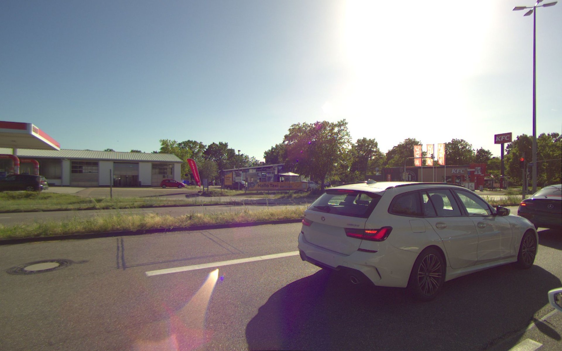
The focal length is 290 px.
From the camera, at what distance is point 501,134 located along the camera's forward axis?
79.2 meters

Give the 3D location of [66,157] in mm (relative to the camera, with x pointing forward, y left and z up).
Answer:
(46226, 34745, 3112)

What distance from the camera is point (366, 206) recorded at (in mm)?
3550

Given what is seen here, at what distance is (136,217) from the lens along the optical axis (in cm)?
819

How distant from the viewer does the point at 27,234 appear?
21.4 ft

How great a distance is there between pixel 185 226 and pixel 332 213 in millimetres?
5796

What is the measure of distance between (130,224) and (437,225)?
726cm

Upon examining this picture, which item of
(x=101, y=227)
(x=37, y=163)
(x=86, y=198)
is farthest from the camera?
(x=37, y=163)

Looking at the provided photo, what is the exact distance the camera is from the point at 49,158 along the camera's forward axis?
148 ft

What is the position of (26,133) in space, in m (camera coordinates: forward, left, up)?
(27.79, 24.74, 4.13)

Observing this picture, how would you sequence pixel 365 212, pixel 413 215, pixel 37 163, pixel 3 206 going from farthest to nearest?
1. pixel 37 163
2. pixel 3 206
3. pixel 413 215
4. pixel 365 212

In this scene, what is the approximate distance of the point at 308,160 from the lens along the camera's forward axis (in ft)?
99.1

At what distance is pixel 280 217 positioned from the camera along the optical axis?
986 centimetres

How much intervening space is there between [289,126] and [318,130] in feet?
14.7

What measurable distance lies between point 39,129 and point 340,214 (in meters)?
36.4

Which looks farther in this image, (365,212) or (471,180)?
(471,180)

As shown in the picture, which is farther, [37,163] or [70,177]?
[70,177]

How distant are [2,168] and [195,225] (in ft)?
103

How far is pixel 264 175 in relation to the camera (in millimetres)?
41912

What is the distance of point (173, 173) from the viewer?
54.6m

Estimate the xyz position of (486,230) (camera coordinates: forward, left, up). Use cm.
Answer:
(433, -305, -77)

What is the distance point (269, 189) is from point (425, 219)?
31.5m

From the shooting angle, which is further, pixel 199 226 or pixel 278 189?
pixel 278 189
